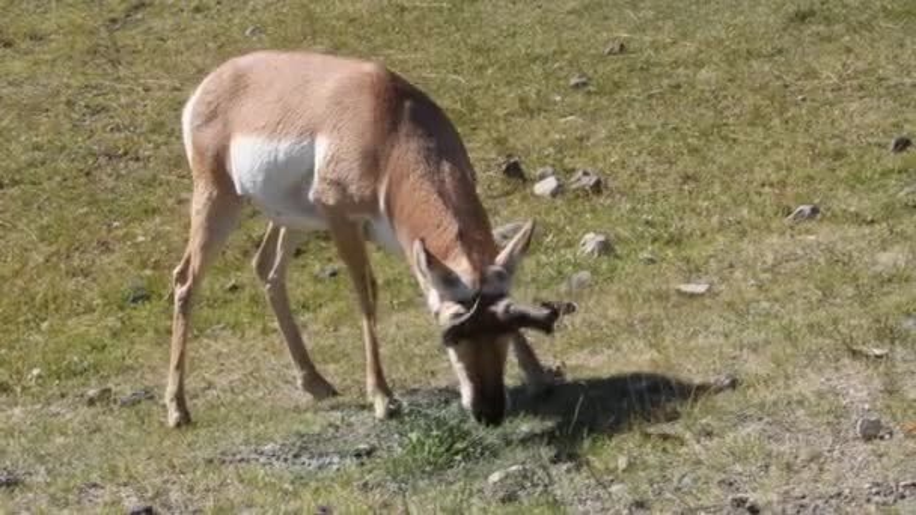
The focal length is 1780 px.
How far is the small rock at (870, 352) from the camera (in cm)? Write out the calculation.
Edge pixels: (847, 349), (889, 353)
Physical size ≈ 21.8 cm
Size in the image = √((889 − 847)² + (353 − 349)²) = 42 px
Depth = focal length × physical size / size in the image = 1780 × 21.8 / 42 = 923.9 cm
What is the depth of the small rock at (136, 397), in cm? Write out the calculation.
Edge pixels: (118, 402), (153, 391)
Physical size ≈ 24.0 cm
Size in the image = √((153 − 118)² + (402 − 391)²) = 37 px
Depth = focal length × physical size / size in the image = 1780 × 24.0 / 37 = 1154.6 cm
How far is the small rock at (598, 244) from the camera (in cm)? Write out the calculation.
Edge pixels: (577, 247), (614, 247)
Physical size ≈ 27.4 cm
Size in the image = 614 − 577 = 37 px
Depth = focal length × physical size / size in the image = 1780 × 27.4 / 37 = 1318.2 cm
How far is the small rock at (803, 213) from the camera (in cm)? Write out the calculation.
Edge pixels: (786, 216), (820, 210)
Physical size ≈ 25.3 cm
Size in the image = √((820 − 786)² + (216 − 210)²) = 35 px
Depth = focal length × physical size / size in the image = 1780 × 25.3 / 35 = 1286.7 cm
